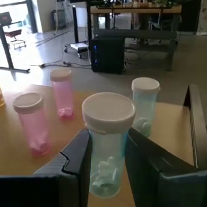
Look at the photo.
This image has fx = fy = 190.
Operator: Depth reading at the pale green bottle at pixel x=107, y=150? Measure in meters. Roughly is fine. Return JSON.
Robot: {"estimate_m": 0.1}
Operator: Estimate how far from the lens the point at x=18, y=57 is. Measure in meters. Roughly is fine. Return JSON.
Robot: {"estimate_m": 3.5}
Operator: The point at x=68, y=67 closer than 6 m to the lens? Return JSON.
Robot: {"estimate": true}
